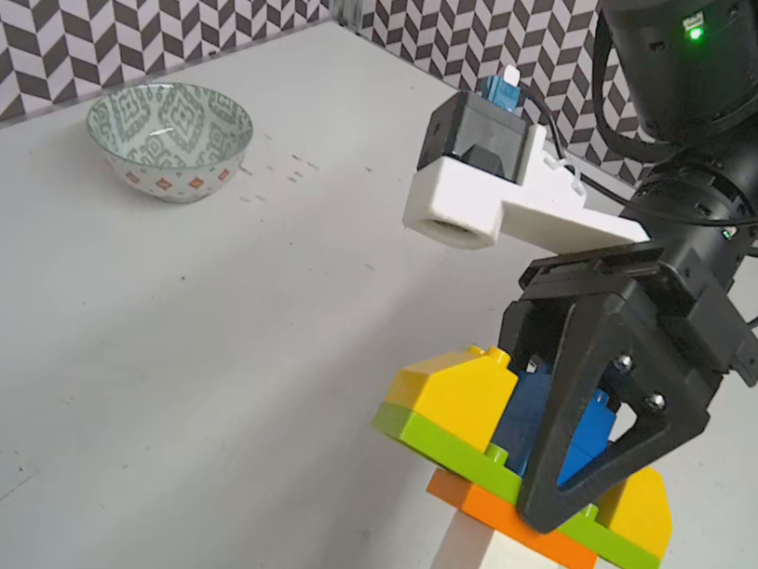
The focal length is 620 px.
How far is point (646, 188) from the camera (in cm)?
27.7
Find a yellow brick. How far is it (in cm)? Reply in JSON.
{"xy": [457, 388], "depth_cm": 21.9}
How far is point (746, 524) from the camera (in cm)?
42.6
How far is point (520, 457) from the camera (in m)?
0.230
